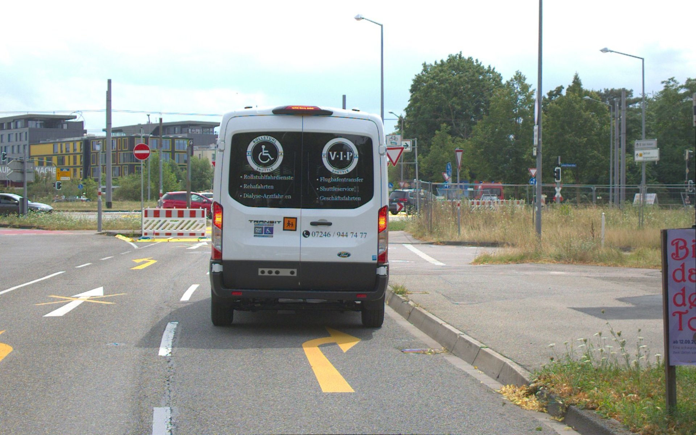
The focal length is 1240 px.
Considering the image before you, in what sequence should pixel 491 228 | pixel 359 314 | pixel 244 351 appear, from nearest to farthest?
pixel 244 351
pixel 359 314
pixel 491 228

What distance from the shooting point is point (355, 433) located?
8170 millimetres

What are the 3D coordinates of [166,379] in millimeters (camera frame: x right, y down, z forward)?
(-1503, 1384, 10409)

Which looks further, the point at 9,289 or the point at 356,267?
the point at 9,289

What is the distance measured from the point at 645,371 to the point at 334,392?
7.92 feet

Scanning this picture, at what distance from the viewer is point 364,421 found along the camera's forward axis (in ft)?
28.2

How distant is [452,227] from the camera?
1644 inches

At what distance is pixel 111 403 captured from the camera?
30.3 ft

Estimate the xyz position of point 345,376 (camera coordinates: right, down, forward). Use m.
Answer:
(0.00, 1.40, 10.70)

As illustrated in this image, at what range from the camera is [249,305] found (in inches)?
549

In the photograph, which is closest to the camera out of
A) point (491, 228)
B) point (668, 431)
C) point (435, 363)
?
point (668, 431)

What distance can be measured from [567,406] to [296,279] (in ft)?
16.5

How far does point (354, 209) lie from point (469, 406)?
4.10 m

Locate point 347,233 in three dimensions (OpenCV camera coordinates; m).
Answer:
(0.02, 0.21, 13.07)

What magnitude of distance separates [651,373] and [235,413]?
3093 mm

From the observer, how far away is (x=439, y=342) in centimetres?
1338

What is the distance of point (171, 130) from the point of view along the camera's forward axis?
50640mm

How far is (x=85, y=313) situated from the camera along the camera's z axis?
15854mm

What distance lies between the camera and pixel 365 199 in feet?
42.9

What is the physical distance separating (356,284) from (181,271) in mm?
10825

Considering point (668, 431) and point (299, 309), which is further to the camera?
point (299, 309)

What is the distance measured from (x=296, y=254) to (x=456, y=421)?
183 inches

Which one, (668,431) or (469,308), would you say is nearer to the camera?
(668,431)
